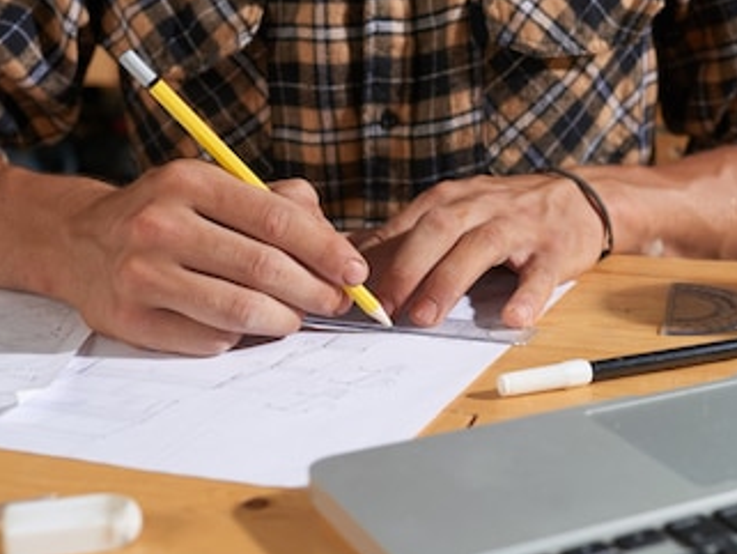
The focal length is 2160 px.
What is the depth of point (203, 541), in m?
0.848
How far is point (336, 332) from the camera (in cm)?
106.7
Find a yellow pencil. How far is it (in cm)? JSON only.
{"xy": [223, 155], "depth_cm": 109.5}
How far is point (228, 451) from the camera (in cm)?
92.0
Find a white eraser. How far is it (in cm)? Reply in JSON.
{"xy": [70, 527], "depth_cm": 83.2}
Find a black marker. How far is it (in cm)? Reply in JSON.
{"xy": [625, 366], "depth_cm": 100.5}
